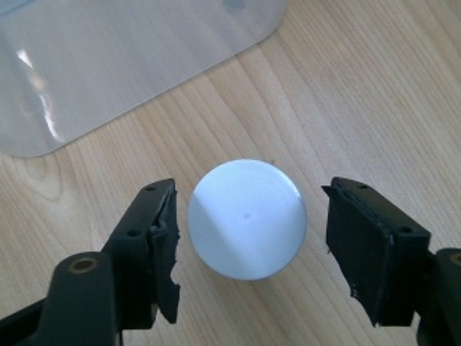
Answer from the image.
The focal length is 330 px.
Say the depth of the white cap. Give it in inches. Digits only.
4.3
how wide the white cap is? Give it in inches. Digits only.
1.5
